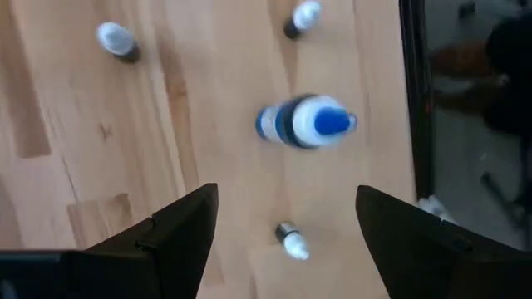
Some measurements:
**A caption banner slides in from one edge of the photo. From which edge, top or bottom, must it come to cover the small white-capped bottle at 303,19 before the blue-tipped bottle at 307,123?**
Top

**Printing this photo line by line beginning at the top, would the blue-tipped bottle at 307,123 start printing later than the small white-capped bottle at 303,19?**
Yes

